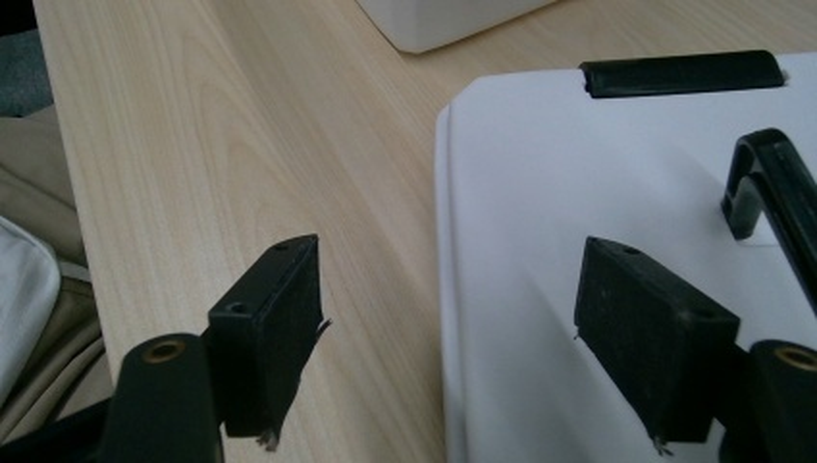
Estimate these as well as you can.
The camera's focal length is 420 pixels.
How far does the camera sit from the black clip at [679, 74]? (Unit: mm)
151
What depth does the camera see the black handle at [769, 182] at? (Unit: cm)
9.0
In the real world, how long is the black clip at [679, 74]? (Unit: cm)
6.8
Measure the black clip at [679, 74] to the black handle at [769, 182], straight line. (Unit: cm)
7.9
